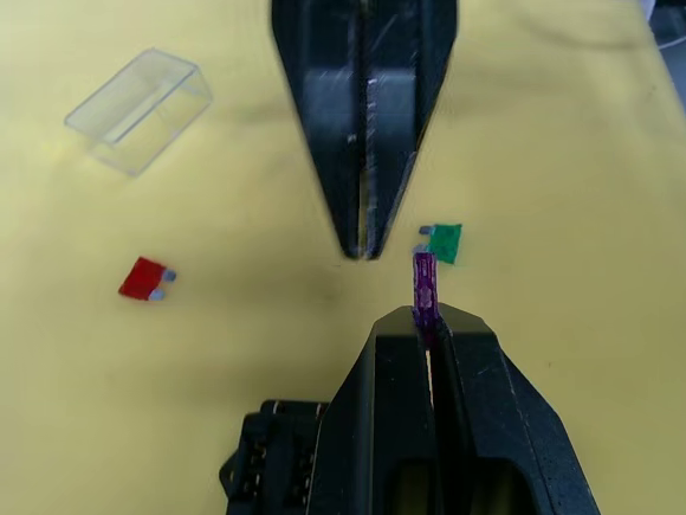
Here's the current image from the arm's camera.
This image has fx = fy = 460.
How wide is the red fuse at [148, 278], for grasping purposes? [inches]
Best guess: 0.7 inches.
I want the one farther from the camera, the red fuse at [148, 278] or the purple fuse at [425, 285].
The red fuse.
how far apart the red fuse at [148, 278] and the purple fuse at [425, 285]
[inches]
That's roughly 6.4 inches.
